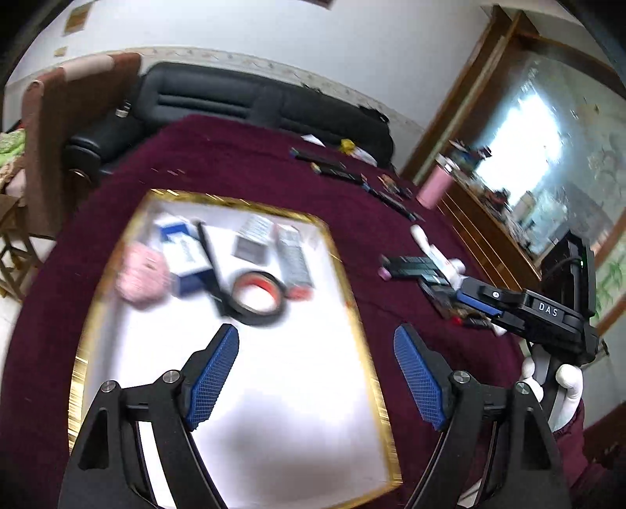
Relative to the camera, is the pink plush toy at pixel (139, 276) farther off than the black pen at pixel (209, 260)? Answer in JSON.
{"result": false}
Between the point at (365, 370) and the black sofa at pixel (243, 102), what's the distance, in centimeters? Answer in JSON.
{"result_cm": 149.0}
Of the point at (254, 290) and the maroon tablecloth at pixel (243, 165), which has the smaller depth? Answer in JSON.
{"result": "point at (254, 290)"}
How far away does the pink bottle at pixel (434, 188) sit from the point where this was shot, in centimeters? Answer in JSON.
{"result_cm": 65.9}
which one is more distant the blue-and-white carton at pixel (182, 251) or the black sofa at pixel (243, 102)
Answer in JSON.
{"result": "black sofa"}
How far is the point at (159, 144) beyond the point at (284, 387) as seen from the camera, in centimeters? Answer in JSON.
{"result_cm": 17.4}
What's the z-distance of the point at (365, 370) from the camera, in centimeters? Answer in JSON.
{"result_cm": 19.3}
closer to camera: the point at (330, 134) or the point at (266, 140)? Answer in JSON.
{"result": "point at (266, 140)"}
